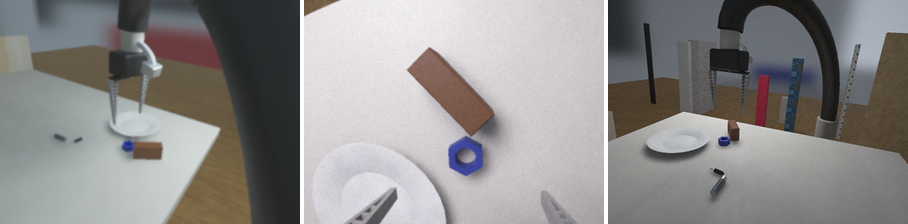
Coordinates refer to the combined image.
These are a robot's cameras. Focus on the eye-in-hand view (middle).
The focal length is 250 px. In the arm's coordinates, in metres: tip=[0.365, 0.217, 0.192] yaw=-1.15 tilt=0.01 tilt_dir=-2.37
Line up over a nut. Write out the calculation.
Nut: at (460, 164)
Spot straight below the gripper: (474, 151)
Gap right in the image ≈ -0.013 m
Gap up in the image ≈ -0.012 m
Image right, in the arm's axes = (cos(yaw), sin(yaw)) = (cos(-1.15), sin(-1.15)) = (0.408, -0.913)
Image up, in the arm's axes = (-sin(yaw), cos(yaw)) = (0.913, 0.408)
Move = gap right × image right + gap up × image up = -0.013 × (0.408, -0.913) + (-0.012) × (0.913, 0.408) = (-0.016, 0.007) m
Goal = tip + move = (0.365, 0.217) + (-0.016, 0.007) = (0.349, 0.224) m
Distance to move = √((-0.016)² + 0.007²) = 0.017 m
Already lined up (within 0.02 m)? 0.017 < 0.02, so yes
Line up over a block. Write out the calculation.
Block: at (451, 91)
Spot straight below the gripper: (474, 151)
Gap right in the image ≈ -0.016 m
Gap up in the image ≈ 0.061 m
Image right, in the arm's axes = (cos(yaw), sin(yaw)) = (cos(-1.15), sin(-1.15)) = (0.408, -0.913)
Image up, in the arm's axes = (-sin(yaw), cos(yaw)) = (0.913, 0.408)
Move = gap right × image right + gap up × image up = -0.016 × (0.408, -0.913) + 0.061 × (0.913, 0.408) = (0.049, 0.039) m
Goal = tip + move = (0.365, 0.217) + (0.049, 0.039) = (0.414, 0.256) m
Distance to move = √(0.049² + 0.039²) = 0.063 m
Already lined up (within 0.02 m)? 0.063 ≥ 0.02, so no
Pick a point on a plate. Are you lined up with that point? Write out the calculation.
Plate: at (365, 181)
Spot straight below the gripper: (474, 151)
Gap right in the image ≈ -0.123 m
Gap up in the image ≈ -0.038 m
Image right, in the arm's axes = (cos(yaw), sin(yaw)) = (cos(-1.15), sin(-1.15)) = (0.408, -0.913)
Image up, in the arm's axes = (-sin(yaw), cos(yaw)) = (0.913, 0.408)
Move = gap right × image right + gap up × image up = -0.123 × (0.408, -0.913) + (-0.038) × (0.913, 0.408) = (-0.085, 0.097) m
Goal = tip + move = (0.365, 0.217) + (-0.085, 0.097) = (0.280, 0.314) m
Distance to move = √((-0.085)² + 0.097²) = 0.129 m
Lined up (within 0.02 m)? 0.129 ≥ 0.02, so no
